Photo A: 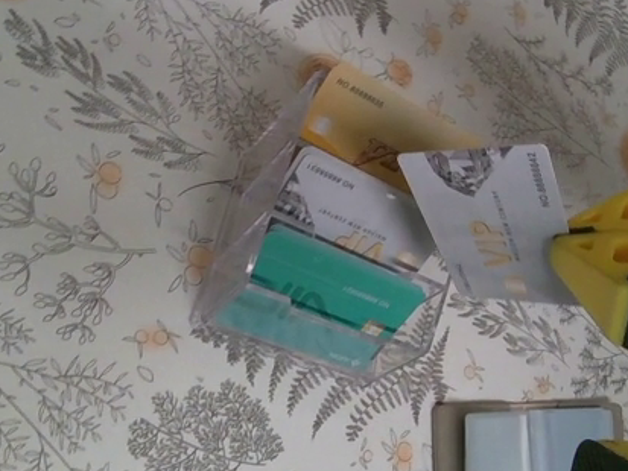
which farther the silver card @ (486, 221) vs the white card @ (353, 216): The white card.
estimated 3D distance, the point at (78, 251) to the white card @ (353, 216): 0.126 m.
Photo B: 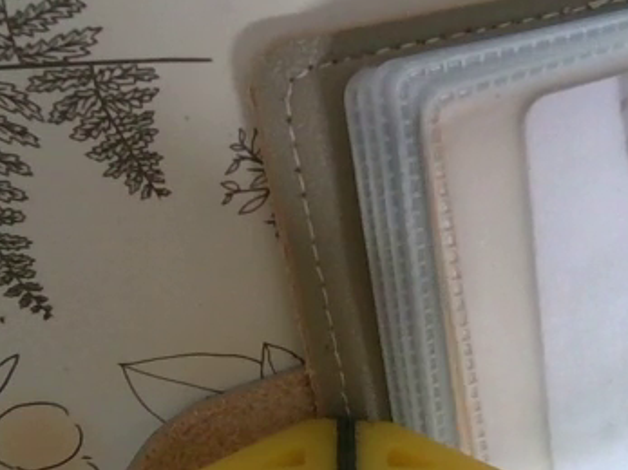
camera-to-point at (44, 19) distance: 0.071 m.
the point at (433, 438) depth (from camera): 0.088 m.
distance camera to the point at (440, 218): 0.077 m.
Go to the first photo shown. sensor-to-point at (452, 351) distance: 0.356 m.
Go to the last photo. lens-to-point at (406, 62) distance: 0.073 m.
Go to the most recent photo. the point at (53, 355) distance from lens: 0.085 m.
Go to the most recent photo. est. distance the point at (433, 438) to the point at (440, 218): 0.029 m.
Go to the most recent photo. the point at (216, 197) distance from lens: 0.083 m.
